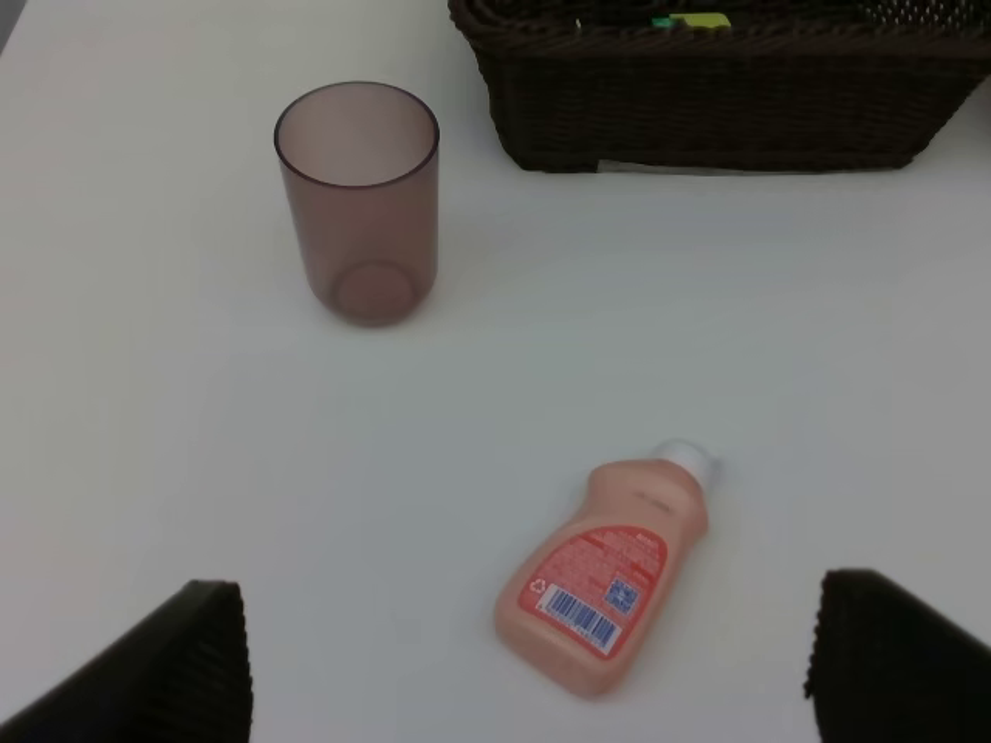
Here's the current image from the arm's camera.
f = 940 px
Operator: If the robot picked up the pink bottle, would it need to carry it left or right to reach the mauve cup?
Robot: left
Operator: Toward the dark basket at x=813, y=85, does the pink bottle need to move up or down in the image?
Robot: up
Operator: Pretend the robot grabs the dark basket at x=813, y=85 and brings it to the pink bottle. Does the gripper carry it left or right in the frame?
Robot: left
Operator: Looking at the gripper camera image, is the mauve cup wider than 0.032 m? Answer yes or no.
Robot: yes
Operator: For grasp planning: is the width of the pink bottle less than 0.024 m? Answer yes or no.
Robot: no
